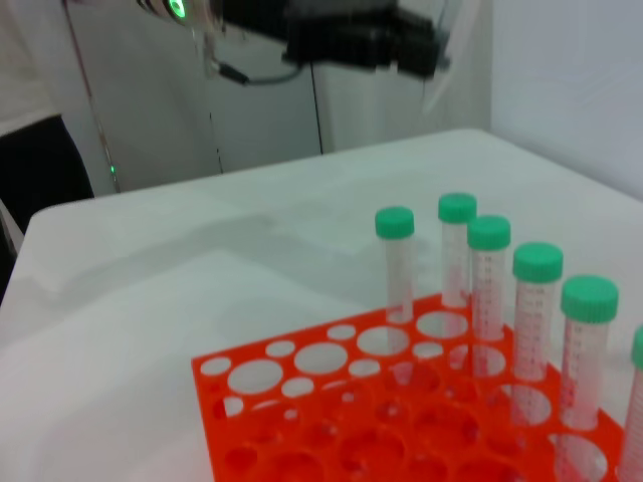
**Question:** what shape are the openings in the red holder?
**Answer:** Round holes

**Question:** Which has the lower depth value, the spot at (202, 342) or the spot at (363, 463)? Format: JSON
**Answer:** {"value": "spot at (363, 463)"}

**Question:** Give me the range from the camera to the spot at (527, 427). I need it in cm. Round it. Format: JSON
**Answer:** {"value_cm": 28}

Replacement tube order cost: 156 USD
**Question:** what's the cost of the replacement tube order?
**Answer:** The replacement tube order costs 156 USD.

**Question:** distance camera the rack near (302, 401)
I need it in cm. Round it. Format: JSON
**Answer:** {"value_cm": 30}

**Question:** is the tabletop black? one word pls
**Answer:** No

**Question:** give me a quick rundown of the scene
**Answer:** A red rack with round holes sits on a white table, holding several clear tubes with green caps along its back and right side. Part of a blurry robot arm or similar device with a green light hangs over the table at the top. Pale panels or walls are visible in the background.

**Question:** Relative to the camera, is the spot at (281, 155) farther off than the spot at (117, 444)? Format: JSON
**Answer:** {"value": true}

